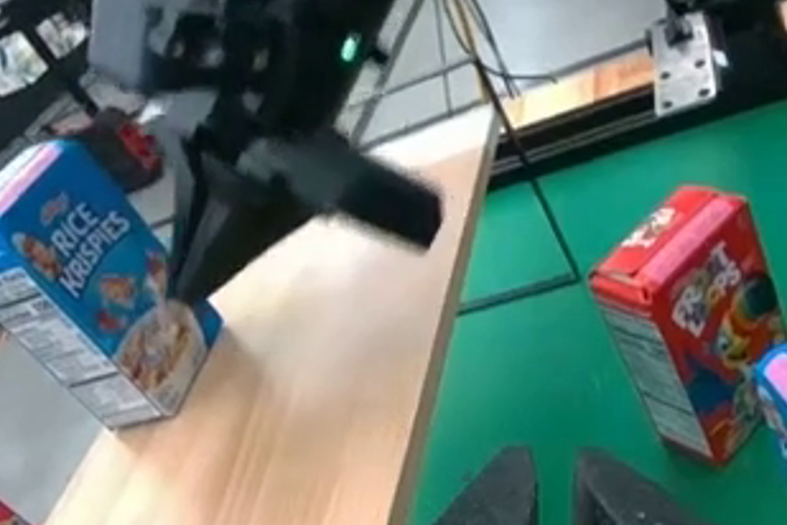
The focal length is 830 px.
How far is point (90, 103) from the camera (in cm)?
385.7
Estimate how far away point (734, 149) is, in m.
0.63
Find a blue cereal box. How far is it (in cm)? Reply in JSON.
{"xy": [49, 248], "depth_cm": 34.8}
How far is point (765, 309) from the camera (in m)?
0.41
